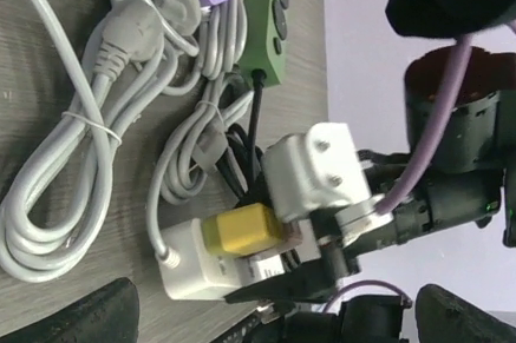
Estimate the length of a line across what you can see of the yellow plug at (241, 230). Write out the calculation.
Real span ≈ 3.3 cm
Endpoints: (234, 209), (250, 254)
Span in the image = √((250 − 234)² + (254 − 209)²) = 48 px
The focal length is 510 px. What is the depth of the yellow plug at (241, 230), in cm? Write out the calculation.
Depth = focal length × real span / span in the image = 510 × 3.3 / 48 = 35.1 cm
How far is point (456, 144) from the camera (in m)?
0.287
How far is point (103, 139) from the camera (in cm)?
26.6
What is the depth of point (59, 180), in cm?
28.5
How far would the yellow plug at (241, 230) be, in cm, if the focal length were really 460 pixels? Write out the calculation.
Depth = focal length × real span / span in the image = 460 × 3.3 / 48 = 31.6 cm
